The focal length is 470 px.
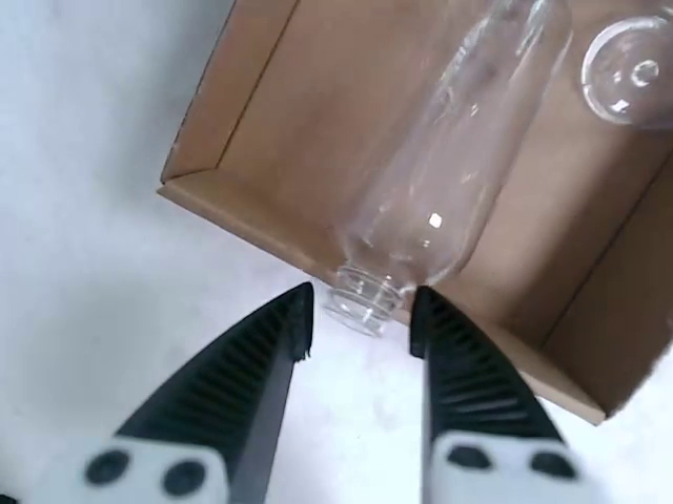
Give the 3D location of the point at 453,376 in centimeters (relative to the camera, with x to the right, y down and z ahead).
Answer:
(2.3, 2.7, 10.1)

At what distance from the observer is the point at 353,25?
0.604 feet

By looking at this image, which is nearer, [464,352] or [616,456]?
[464,352]

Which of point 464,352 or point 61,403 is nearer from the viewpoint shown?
point 464,352

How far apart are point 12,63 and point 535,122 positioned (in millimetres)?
208

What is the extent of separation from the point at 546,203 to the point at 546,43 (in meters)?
0.060

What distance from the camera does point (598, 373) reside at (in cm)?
16.5

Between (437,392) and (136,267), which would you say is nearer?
(437,392)

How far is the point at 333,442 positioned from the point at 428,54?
0.559 ft

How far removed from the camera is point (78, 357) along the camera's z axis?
0.210 m

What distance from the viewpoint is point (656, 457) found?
21.2 cm

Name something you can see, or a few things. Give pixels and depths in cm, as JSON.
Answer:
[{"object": "box wall", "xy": [243, 210], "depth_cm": 16.3}]

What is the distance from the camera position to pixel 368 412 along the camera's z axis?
212mm

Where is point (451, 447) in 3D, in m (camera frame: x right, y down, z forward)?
(0.017, 0.032, 0.079)

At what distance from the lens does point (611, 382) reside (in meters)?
0.158

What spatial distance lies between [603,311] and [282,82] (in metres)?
0.152

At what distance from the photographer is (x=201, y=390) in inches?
3.82

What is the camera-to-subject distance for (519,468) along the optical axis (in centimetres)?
7.4
